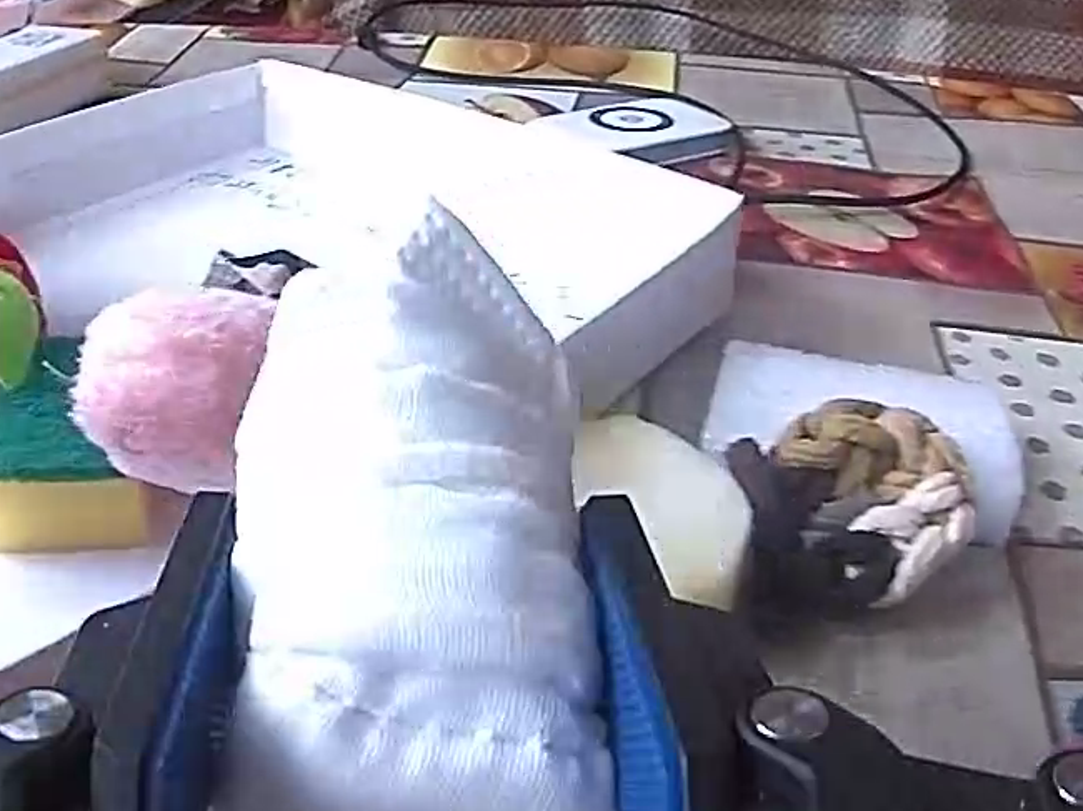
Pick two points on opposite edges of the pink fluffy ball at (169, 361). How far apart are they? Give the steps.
Real size ~ 3.9 cm
Opposite edges: (141, 478), (187, 291)
Size in the image = sqrt((187 - 141)**2 + (478 - 291)**2) = 193 px
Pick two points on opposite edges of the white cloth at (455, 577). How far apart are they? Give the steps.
Real size ~ 3.6 cm
Opposite edges: (234, 559), (586, 588)
Size in the image = sqrt((586 - 234)**2 + (588 - 559)**2) = 353 px
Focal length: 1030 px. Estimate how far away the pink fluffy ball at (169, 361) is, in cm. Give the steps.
Distance from the camera = focal length * real size / size in the image = 1030 * 3.9 / 193 = 20.8 cm
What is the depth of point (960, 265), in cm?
37.7
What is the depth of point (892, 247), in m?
0.390
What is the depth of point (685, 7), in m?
0.728
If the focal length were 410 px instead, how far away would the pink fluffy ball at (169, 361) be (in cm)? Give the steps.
Distance from the camera = focal length * real size / size in the image = 410 * 3.9 / 193 = 8.3 cm
